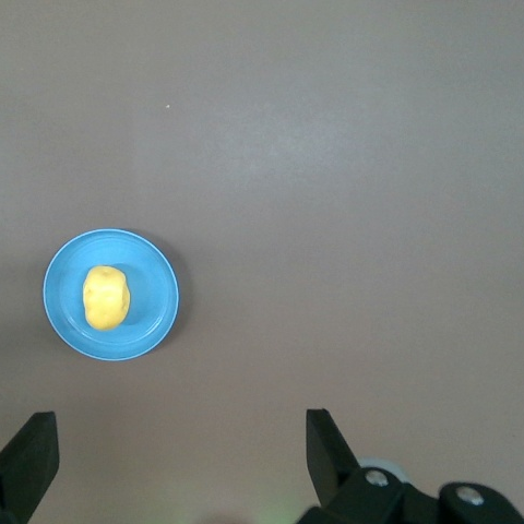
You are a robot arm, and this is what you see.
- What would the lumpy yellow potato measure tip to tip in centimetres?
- 9.0 cm
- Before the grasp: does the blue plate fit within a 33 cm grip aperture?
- yep
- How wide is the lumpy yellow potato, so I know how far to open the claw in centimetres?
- 6.4 cm
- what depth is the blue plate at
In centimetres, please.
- 62.1 cm
